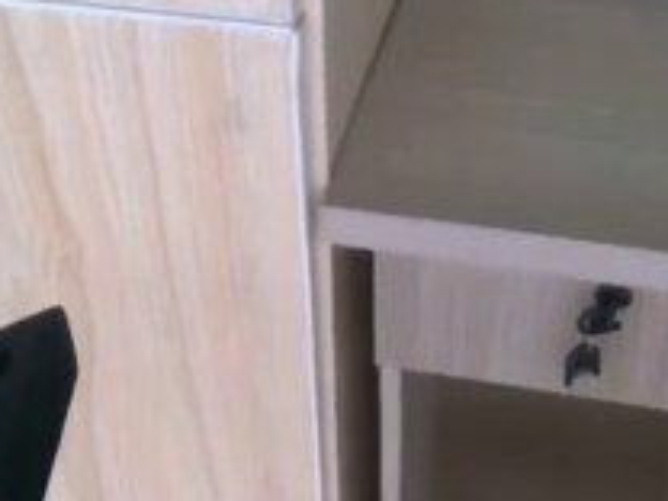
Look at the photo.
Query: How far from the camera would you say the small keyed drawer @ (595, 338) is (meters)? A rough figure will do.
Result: 0.65 meters
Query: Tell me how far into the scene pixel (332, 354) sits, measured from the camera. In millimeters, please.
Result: 703 millimeters
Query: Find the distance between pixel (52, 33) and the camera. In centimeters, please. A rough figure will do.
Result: 58 centimeters
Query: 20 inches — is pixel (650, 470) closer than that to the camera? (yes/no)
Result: No
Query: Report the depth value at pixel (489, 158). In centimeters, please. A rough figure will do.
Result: 65 centimeters
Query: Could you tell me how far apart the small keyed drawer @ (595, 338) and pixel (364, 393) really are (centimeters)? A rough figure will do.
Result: 22 centimeters
